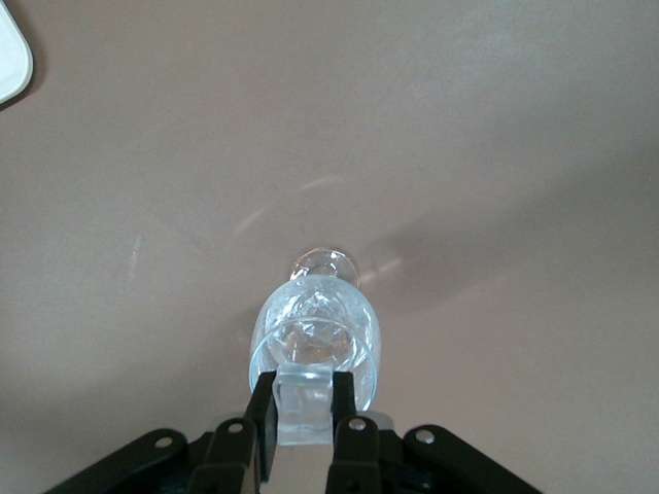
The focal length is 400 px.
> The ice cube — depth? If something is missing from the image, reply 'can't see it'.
Around 14.4 cm
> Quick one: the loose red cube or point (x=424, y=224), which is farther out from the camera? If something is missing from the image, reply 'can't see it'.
can't see it
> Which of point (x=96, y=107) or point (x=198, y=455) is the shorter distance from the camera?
Point (x=198, y=455)
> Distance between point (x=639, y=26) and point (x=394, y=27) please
Around 21.1 cm
